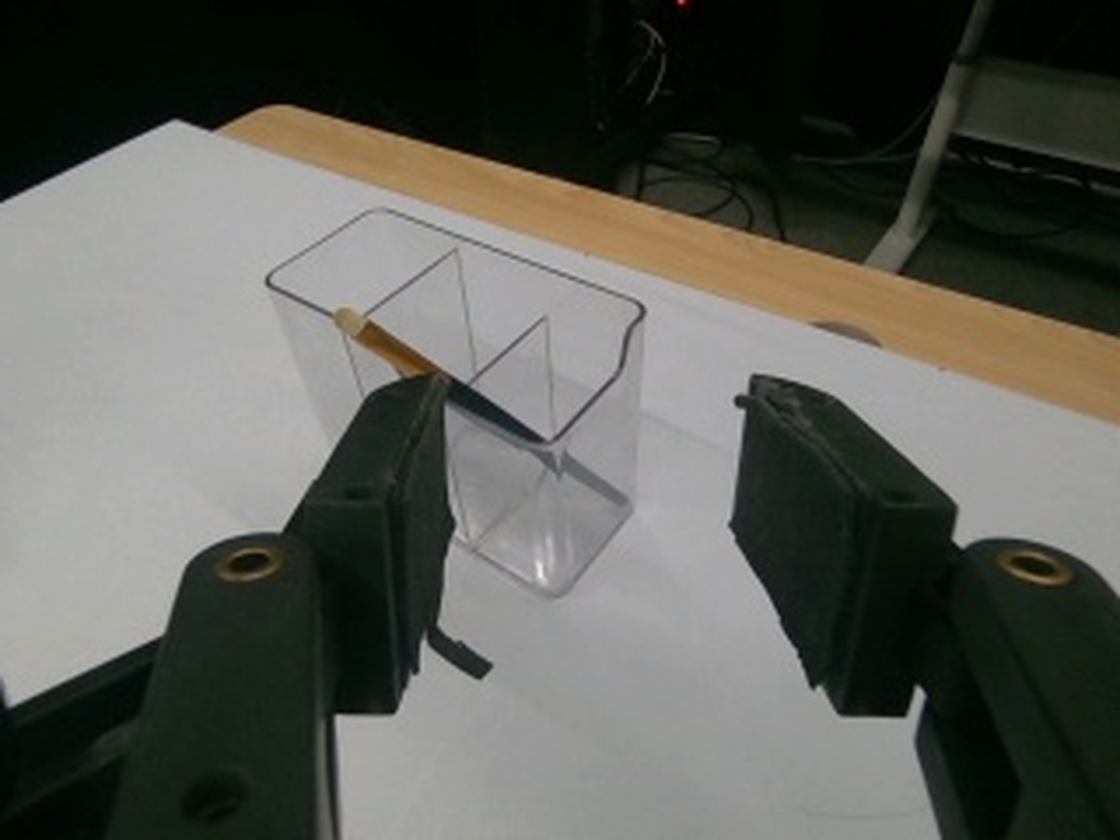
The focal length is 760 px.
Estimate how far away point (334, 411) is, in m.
0.304
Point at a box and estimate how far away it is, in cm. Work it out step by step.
Position in the image: (533, 334)
Opposite edges: (323, 243), (632, 489)
Size in the image = √((632 - 323)² + (489 - 243)²) = 395 px
Actual size ≈ 15.1 cm
Depth = focal length × actual size / size in the image = 760 × 15.1 / 395 = 29.1 cm
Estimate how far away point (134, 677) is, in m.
0.067
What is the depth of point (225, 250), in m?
0.477
